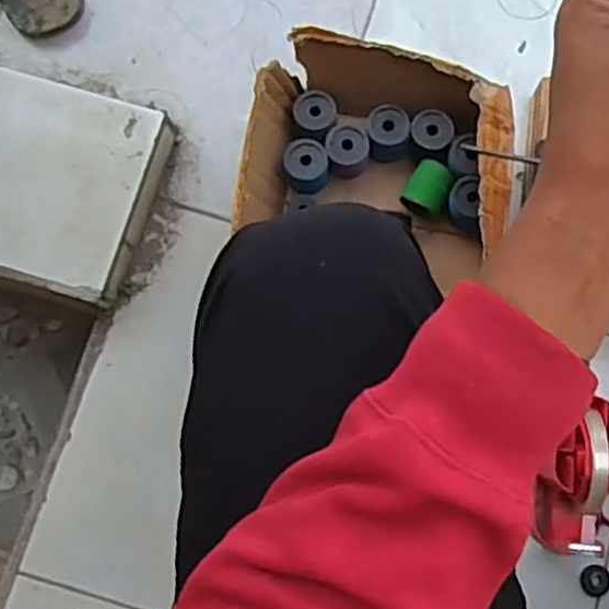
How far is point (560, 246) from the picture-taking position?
11.47 inches

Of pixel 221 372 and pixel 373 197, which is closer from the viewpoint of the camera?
pixel 221 372

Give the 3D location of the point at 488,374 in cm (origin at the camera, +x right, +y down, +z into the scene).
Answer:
(7.5, 2.9, 30.0)

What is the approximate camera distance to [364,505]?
300 mm

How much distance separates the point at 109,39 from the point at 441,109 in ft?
1.269

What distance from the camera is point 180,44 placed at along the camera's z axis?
2.791 ft

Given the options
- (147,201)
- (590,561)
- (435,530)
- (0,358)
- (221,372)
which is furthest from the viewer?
(0,358)

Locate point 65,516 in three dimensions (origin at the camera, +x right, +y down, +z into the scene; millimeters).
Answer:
(-236, 210, 773)

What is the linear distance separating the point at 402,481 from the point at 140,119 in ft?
1.973

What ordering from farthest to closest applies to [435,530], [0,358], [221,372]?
[0,358] > [221,372] > [435,530]

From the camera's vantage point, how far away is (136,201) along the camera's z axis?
2.584 ft

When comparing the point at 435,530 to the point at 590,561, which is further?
the point at 590,561

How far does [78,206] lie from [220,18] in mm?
273

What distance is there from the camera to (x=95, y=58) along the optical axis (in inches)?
33.74

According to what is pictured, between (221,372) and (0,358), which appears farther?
(0,358)

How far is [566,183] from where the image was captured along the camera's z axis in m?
0.291

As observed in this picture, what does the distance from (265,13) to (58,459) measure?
535mm

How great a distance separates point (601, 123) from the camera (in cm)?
28.3

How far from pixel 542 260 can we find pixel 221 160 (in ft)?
1.930

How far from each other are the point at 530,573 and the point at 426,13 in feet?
2.036

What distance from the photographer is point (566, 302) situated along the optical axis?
0.988 ft

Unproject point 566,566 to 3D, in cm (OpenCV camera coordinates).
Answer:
(26.4, 26.4, 73.8)

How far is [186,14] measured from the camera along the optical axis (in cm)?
85.6
